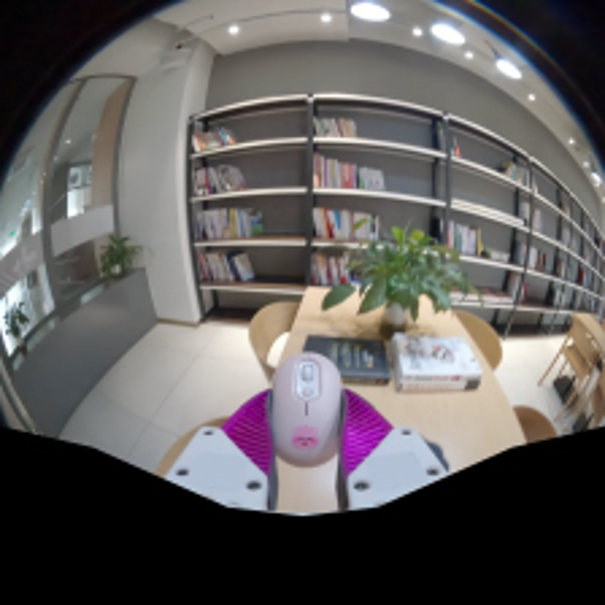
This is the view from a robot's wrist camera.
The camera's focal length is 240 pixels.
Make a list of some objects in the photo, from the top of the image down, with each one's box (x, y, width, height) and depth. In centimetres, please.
- green potted plant: [321, 227, 160, 111]; 65.3 cm
- green potted plant: [100, 235, 40, 43]; 176.3 cm
- white book: [232, 254, 22, 27]; 220.2 cm
- wooden chair: [248, 302, 52, 79]; 100.8 cm
- wooden chair: [454, 311, 48, 59]; 79.3 cm
- white book: [392, 332, 91, 60]; 57.4 cm
- black book: [305, 335, 84, 49]; 63.2 cm
- wooden chair: [157, 416, 73, 59]; 37.2 cm

